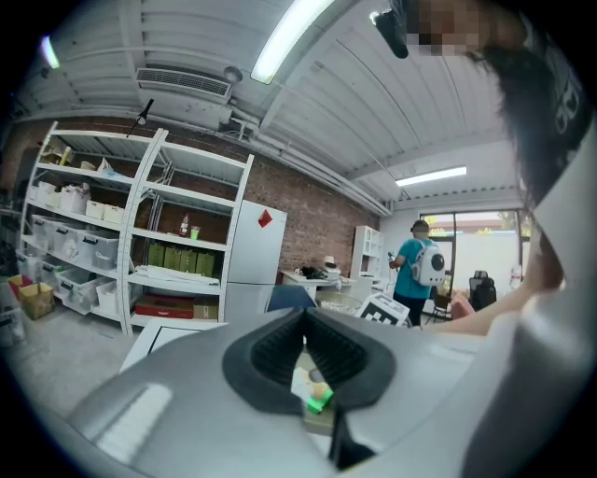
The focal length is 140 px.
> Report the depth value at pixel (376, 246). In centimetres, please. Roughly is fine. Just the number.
319
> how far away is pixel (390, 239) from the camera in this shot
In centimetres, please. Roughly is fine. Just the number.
345
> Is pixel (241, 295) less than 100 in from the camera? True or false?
True
